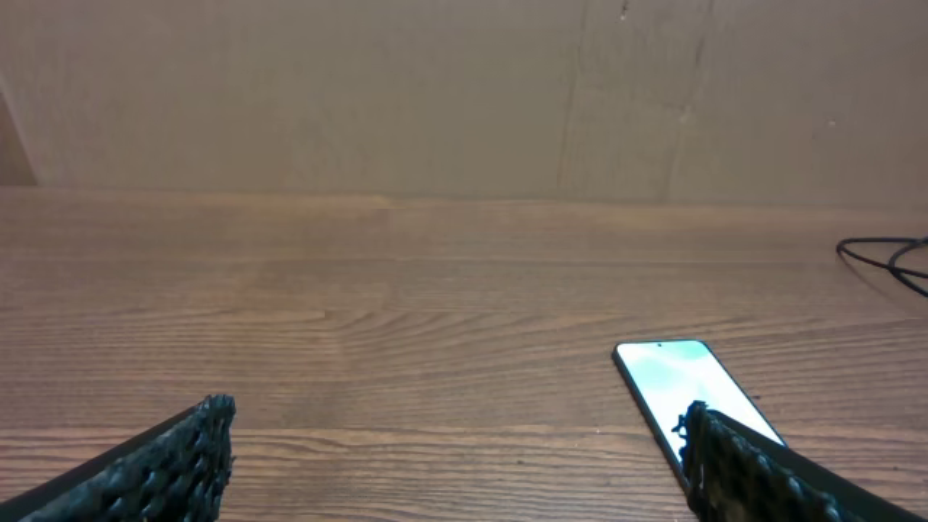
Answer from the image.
How far in the gripper's pointing direction does the phone at [674, 374] lie beyond the fingertips?
A. 73 millimeters B. 324 millimeters C. 197 millimeters D. 120 millimeters

C

Does the phone at [674, 374] lie left or right of the jaws?
A. left B. right

B

